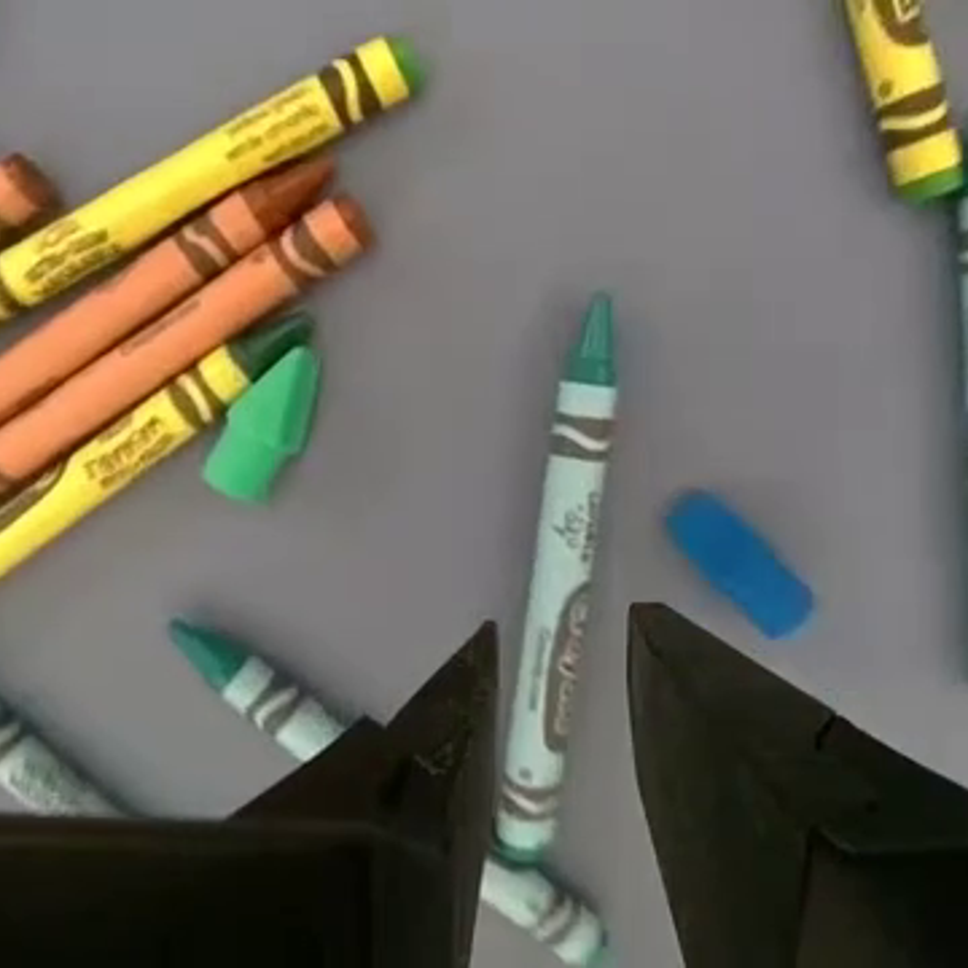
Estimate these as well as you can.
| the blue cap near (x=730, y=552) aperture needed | 1.1cm |
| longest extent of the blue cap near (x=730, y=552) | 2.7cm |
